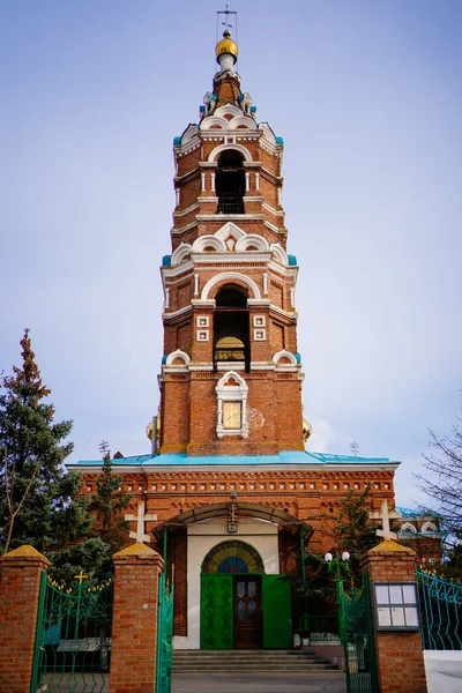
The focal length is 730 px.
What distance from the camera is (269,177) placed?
82.2 feet

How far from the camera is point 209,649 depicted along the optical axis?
1752 cm

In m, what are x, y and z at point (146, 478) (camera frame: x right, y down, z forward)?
(-2.32, 3.61, 19.83)

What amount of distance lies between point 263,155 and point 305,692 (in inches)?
724

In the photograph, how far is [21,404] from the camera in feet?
52.4

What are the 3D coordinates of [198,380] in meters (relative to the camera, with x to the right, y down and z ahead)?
(-0.96, 0.99, 21.11)

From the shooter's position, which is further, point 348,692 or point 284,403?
point 284,403

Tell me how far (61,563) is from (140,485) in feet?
15.0

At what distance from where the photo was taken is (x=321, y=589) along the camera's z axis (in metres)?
17.0

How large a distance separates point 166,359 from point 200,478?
4009 mm

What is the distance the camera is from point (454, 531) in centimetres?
1322

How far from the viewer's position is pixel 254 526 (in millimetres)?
18953

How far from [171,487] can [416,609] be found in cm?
1151

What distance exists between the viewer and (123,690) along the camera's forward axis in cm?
842

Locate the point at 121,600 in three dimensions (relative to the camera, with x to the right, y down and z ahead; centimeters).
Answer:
(-132, 306, 876)

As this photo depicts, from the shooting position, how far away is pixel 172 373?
21406 millimetres

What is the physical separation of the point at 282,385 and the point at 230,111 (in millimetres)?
10171

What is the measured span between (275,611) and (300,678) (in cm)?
406

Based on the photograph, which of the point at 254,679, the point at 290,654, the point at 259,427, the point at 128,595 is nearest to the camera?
the point at 128,595

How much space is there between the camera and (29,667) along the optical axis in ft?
28.3

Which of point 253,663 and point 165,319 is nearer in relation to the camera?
point 253,663

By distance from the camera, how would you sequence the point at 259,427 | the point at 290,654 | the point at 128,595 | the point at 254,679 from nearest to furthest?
the point at 128,595 → the point at 254,679 → the point at 290,654 → the point at 259,427

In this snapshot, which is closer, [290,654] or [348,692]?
[348,692]
